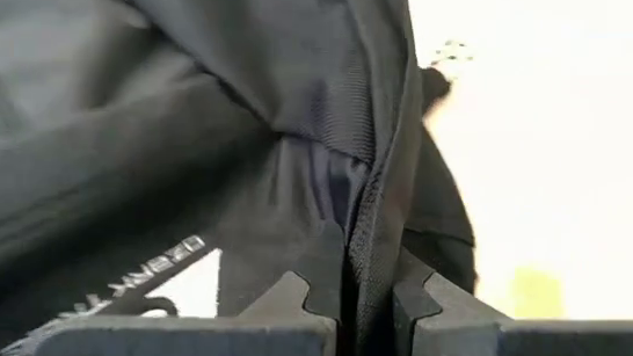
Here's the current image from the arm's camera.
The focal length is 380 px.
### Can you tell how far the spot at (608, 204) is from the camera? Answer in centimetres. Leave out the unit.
22.2

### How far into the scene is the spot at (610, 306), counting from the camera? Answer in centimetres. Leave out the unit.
18.7

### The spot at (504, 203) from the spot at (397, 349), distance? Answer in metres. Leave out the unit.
0.173

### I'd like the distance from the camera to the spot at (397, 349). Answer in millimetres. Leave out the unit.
65

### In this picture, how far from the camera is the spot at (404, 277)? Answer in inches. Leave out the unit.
2.9

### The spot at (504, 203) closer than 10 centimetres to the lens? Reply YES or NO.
NO.

